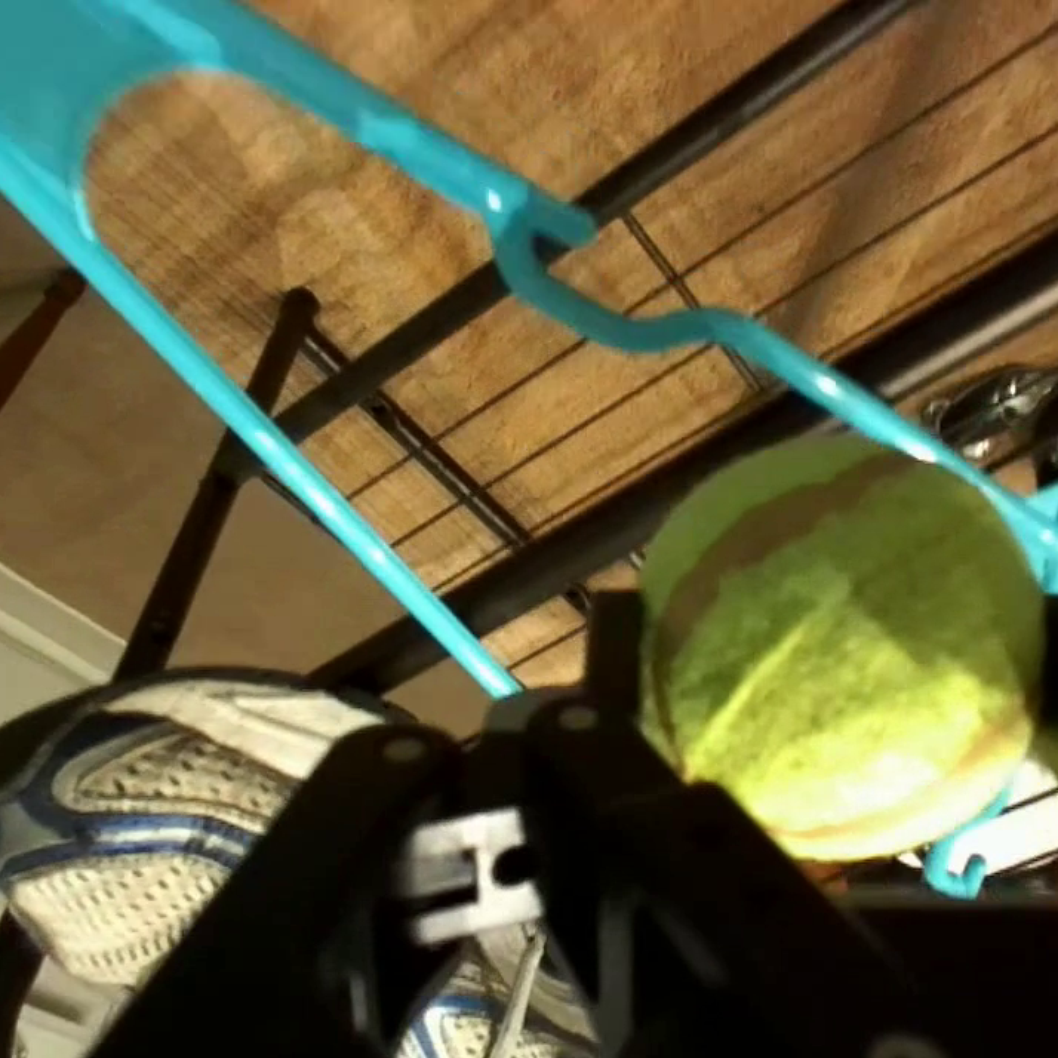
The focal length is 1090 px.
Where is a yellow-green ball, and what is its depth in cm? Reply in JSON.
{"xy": [842, 634], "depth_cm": 14.5}
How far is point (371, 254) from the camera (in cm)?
52.8
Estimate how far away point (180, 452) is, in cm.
161.5
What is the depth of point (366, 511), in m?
0.647
